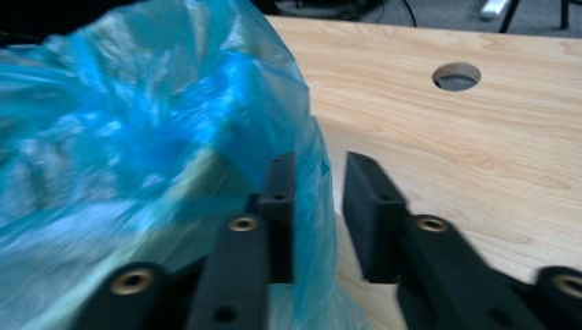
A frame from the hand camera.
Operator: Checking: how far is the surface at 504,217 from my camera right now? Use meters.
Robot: 0.240 m
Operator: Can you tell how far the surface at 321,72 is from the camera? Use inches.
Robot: 16.6 in
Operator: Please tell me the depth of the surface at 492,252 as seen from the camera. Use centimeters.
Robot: 22.9 cm
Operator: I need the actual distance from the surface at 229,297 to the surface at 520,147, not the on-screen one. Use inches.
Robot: 12.3 in
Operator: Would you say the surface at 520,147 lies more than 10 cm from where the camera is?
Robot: yes
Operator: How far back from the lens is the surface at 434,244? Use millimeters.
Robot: 63 mm
